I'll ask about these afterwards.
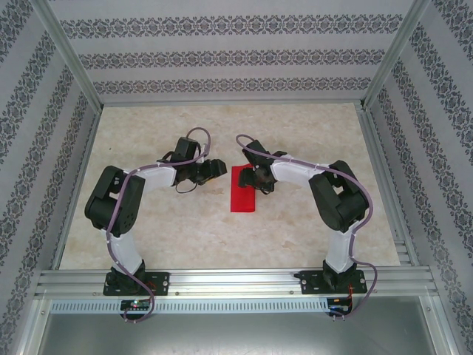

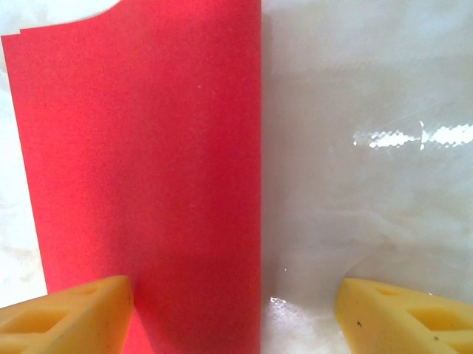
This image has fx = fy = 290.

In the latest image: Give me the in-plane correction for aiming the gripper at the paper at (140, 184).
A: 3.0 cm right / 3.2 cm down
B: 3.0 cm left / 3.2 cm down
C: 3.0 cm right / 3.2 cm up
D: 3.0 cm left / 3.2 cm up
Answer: D: 3.0 cm left / 3.2 cm up
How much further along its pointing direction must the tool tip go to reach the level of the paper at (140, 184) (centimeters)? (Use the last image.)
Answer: 1.1 cm.
